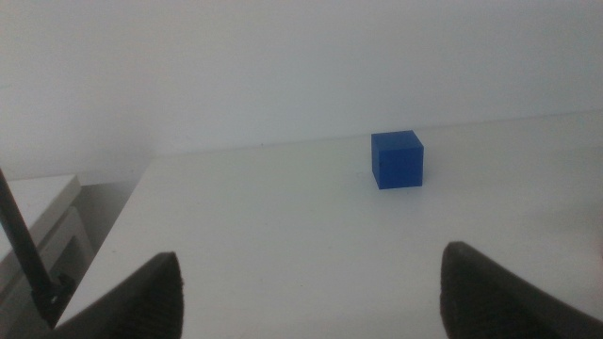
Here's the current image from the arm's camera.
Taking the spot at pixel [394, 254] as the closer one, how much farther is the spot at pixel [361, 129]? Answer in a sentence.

How much farther the spot at pixel [361, 129] is than the spot at pixel [394, 254] from the camera: 248 millimetres.

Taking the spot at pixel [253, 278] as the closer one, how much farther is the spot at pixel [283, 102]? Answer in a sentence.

How much farther the spot at pixel [283, 102] is than the spot at pixel [253, 278] from the camera: 232 millimetres.

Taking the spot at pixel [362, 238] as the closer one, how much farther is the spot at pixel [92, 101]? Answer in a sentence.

How much farther the spot at pixel [92, 101] is than the spot at pixel [362, 238] from the camera: 181 millimetres.

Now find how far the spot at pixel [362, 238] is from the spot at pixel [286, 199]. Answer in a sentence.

A straight line from the spot at pixel [286, 199] to the spot at pixel [362, 238] would be 117 millimetres long.

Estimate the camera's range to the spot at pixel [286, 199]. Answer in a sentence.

Relative to the camera, the spot at pixel [286, 199] sits at a depth of 497 millimetres.

